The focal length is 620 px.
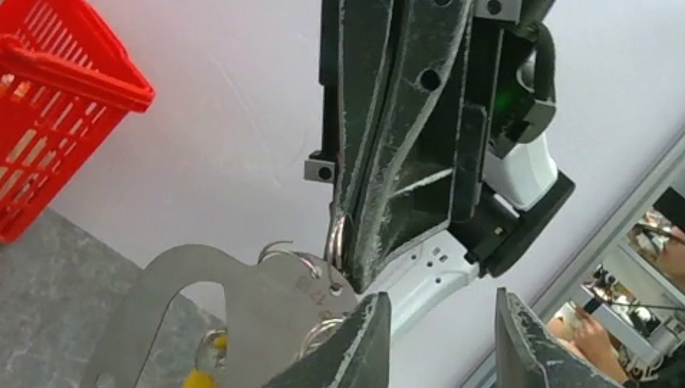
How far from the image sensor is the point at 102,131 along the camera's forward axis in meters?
0.697

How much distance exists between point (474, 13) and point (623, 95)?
2.068 ft

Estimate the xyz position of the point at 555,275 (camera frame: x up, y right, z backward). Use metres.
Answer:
(-0.116, 0.305, -0.854)

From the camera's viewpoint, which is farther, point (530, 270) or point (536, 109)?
point (530, 270)

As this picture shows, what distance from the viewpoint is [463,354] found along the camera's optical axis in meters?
0.901

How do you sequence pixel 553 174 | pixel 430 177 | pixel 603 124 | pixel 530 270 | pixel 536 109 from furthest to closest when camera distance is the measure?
pixel 530 270, pixel 603 124, pixel 553 174, pixel 536 109, pixel 430 177

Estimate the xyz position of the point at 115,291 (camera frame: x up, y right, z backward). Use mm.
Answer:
(-118, -268, -797)

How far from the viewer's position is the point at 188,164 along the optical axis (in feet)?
2.905

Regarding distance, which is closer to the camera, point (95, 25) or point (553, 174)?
point (553, 174)

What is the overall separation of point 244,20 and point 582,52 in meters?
0.437

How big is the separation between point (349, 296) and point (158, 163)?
2.427 ft

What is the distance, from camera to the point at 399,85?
0.746 feet

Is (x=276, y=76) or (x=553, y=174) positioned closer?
(x=553, y=174)

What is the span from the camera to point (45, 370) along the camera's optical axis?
63.2 centimetres

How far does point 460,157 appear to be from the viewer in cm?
25.8

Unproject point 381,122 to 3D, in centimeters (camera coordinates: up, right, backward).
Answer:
(2.5, 1.4, -22.3)

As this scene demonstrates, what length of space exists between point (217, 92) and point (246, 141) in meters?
0.072

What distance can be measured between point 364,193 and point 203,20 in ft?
2.266

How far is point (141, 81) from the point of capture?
2.318 ft

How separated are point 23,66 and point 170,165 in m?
0.307

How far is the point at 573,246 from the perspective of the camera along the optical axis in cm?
84.0

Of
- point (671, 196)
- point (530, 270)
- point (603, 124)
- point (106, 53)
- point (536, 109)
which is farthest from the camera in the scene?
point (671, 196)

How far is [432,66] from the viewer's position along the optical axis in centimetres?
22.7
